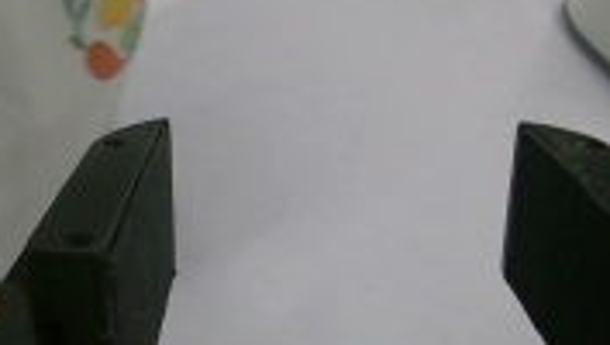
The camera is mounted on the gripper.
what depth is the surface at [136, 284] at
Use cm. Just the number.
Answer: 8.5
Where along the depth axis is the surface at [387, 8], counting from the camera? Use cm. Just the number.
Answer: 25.7
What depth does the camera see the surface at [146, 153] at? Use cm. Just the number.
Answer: 9.7
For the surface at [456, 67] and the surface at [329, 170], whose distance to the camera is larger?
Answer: surface at [456, 67]
